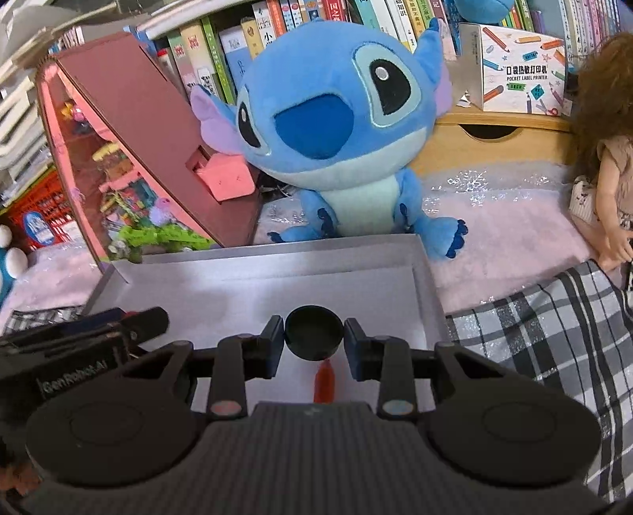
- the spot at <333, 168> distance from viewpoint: 7 inches
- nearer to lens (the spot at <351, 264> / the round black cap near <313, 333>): The round black cap near <313, 333>
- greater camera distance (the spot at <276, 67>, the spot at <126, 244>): The spot at <126, 244>
